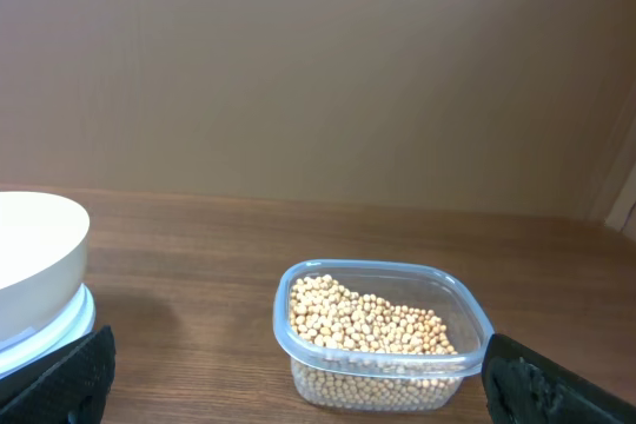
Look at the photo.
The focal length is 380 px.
Where does the white bowl at x=6, y=237 sit, left or right, with respect to the gripper?
left
How much reach is still needed along the approach axis to get level with the white bowl at x=6, y=237, in centimetres? A rough figure will do.
23
